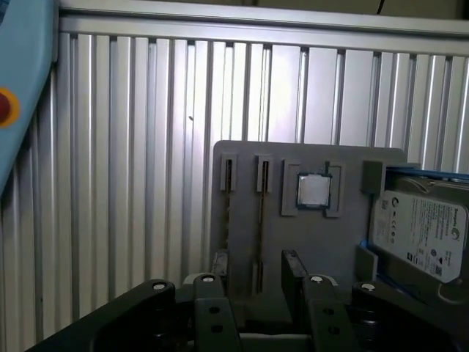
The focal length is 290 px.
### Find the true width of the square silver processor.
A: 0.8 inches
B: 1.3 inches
B

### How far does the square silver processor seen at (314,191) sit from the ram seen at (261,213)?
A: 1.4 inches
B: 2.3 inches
B

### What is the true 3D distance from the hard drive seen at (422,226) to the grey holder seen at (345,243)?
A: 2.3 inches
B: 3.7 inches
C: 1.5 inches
B

